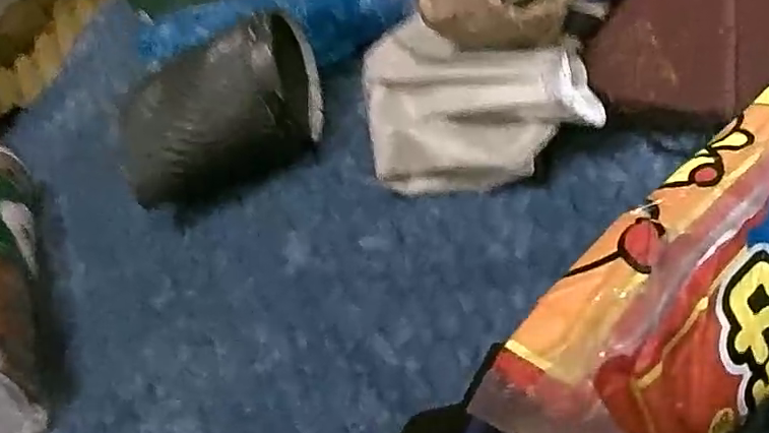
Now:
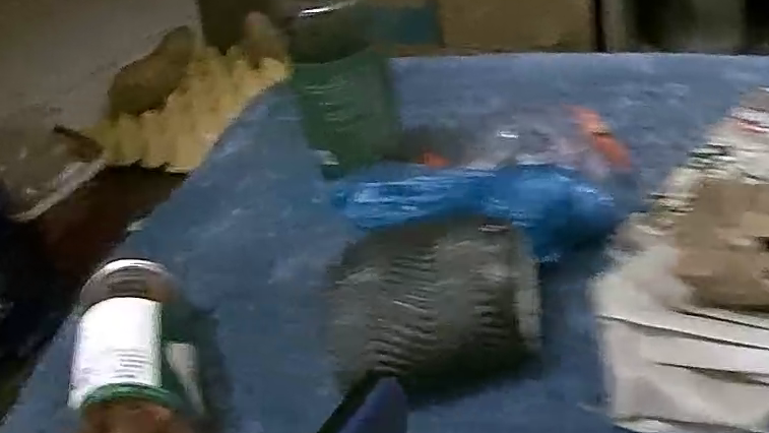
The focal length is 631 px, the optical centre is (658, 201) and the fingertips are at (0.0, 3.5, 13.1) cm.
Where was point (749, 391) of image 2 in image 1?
[509, 131]
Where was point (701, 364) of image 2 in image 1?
[457, 108]
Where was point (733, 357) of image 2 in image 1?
[487, 95]
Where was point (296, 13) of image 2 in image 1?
out of view
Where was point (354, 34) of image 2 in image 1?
out of view
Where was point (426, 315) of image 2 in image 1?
[204, 112]
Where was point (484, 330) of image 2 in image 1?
[262, 122]
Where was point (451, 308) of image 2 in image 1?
[228, 103]
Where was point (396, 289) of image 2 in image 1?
[179, 96]
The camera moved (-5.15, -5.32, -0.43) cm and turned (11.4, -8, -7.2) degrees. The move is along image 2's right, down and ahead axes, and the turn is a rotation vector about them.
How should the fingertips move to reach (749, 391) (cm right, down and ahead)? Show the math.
Match in image 1: (509, 131)
Lens distortion: small
Corrected for the turn = (509, 131) rotated by (-11.4, 8, 7.2) degrees = (602, 245)
Parallax in x = 602 − 749 = -147 px
Pixels from centre = 602 − 658 = -56 px
Depth = (focal length × move right − pixels from centre × move ahead) ÷ parallax = (631 × (-5.15) − (-56) × (-0.43)) ÷ (-147) = (-3249.65 − 24.08) ÷ (-147) = -3273.73 ÷ (-147) = 22.3 cm
Right of the camera ≈ 3.3 cm
Down from the camera ≈ 7.0 cm
Offset = (right, down, depth) − fingertips = (3.3, 7.0, 22.3) − (0.0, 3.5, 13.1) = (3.3, 3.5, 9.2) cm
Would the fingertips close on that exact spot? no
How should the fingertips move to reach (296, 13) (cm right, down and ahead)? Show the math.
Match in image 1: out of view, so can't triangulate
Depth by eye ≈ 25.2 cm
Right of the camera ≈ -17.1 cm
Down from the camera ≈ -8.8 cm
Offset = (right, down, depth) − fingertips = (-17.1, -8.8, 25.2) − (0.0, 3.5, 13.1) = (-17.1, -12.3, 12.1) cm
Would the fingertips close on that exact spot? no
